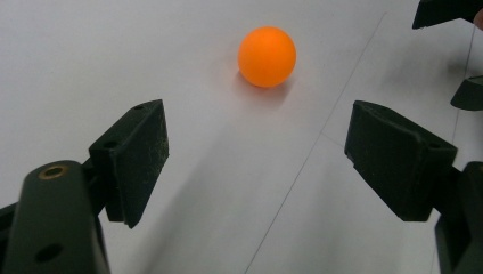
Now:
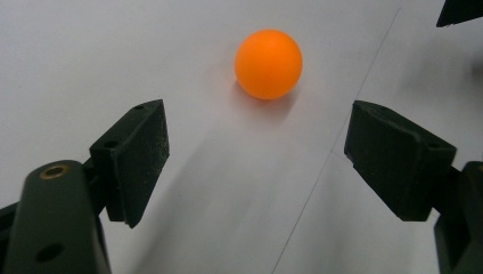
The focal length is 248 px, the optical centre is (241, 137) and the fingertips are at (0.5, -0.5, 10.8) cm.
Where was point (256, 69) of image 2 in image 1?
[256, 60]
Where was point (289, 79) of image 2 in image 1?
[285, 69]
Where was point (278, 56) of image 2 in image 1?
[275, 50]
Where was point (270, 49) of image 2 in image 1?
[268, 44]
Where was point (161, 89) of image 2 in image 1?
[167, 82]
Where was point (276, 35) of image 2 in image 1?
[273, 32]
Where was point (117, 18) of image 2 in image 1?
[128, 19]
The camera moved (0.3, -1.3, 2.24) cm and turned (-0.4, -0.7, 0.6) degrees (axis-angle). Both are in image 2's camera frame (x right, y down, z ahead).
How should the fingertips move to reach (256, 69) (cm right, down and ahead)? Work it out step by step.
In image 1: (256, 60)
Lens distortion: small
Without the rotation = (256, 60) rotated by (0.4, 0.7, -0.6) degrees = (258, 58)
Shift in y = 58 - 69 = -11 px
Pixels from centre = 58 - 137 = -79 px
Depth = (focal length · move down - pixels from centre · move ahead) / shift = (248 · (-1.3) - (-79) · 2.24) / (-11) = (-322.4 - (-176.96)) / (-11) = -145.44 / (-11) = 13.2 cm
Right of the camera = (x - centre x) · depth / focal length = (256 - 241) · 13.2 / 248 = 0.8 cm
Down from the camera = (y - centre y) · depth / focal length = (69 - 137) · 13.2 / 248 = -3.6 cm
From the fingertips = (right, down, depth) - fingertips = (0.8, -3.6, 13.2) - (0.5, -0.5, 10.8) = (0.3, -3.1, 2.4) cm
Would the fingertips close on that exact spot? no
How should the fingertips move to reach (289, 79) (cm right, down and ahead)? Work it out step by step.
In image 1: (285, 69)
Lens distortion: small
Without the rotation = (285, 69) rotated by (0.4, 0.7, -0.6) degrees = (287, 67)
Shift in y = 67 - 79 = -12 px
Pixels from centre = 67 - 137 = -70 px
Depth = (focal length · move down - pixels from centre · move ahead) / shift = (248 · (-1.3) - (-70) · 2.24) / (-12) = (-322.4 - (-156.8)) / (-12) = -165.6 / (-12) = 13.8 cm
Right of the camera = (x - centre x) · depth / focal length = (289 - 241) · 13.8 / 248 = 2.7 cm
Down from the camera = (y - centre y) · depth / focal length = (79 - 137) · 13.8 / 248 = -3.2 cm
From the fingertips = (right, down, depth) - fingertips = (2.7, -3.2, 13.8) - (0.5, -0.5, 10.8) = (2.2, -2.7, 3.0) cm
Would the fingertips close on that exact spot? no
